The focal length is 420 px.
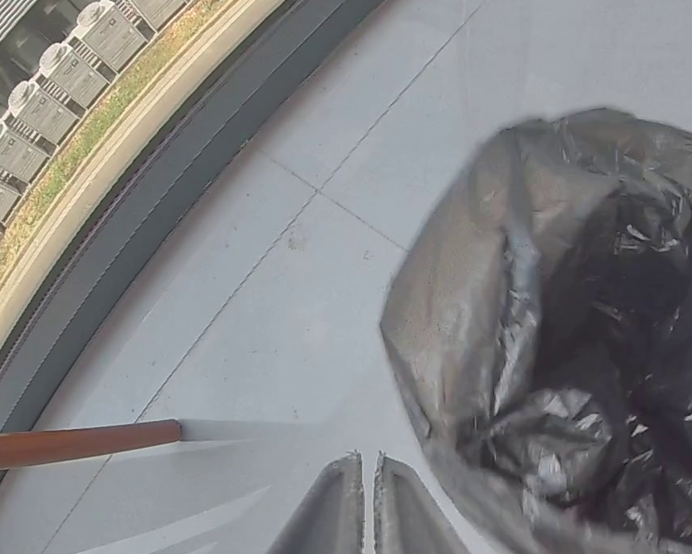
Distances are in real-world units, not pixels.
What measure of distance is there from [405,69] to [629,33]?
0.316 m

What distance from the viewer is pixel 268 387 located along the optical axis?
43.9 cm

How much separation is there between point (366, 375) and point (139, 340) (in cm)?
29.3

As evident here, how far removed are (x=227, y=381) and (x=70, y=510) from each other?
309 millimetres

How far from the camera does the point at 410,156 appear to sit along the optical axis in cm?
46.9

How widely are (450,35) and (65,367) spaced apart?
2.251ft

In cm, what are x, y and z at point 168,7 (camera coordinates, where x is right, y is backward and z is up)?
(-21.0, -41.0, 31.1)

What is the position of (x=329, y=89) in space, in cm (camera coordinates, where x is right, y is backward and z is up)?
(-2.3, -52.5, 24.9)

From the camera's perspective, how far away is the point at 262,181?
51.2 cm

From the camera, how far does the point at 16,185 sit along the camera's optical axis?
1.307ft

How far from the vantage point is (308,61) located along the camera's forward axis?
52.3 centimetres

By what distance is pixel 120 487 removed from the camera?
0.453 meters

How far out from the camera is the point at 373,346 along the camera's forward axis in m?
0.425

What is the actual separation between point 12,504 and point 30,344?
26.7 centimetres

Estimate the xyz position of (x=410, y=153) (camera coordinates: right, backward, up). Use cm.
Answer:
(7.5, -47.0, 14.3)

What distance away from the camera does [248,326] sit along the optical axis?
46.4cm

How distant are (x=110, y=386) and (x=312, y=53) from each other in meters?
0.512

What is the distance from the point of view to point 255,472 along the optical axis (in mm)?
419
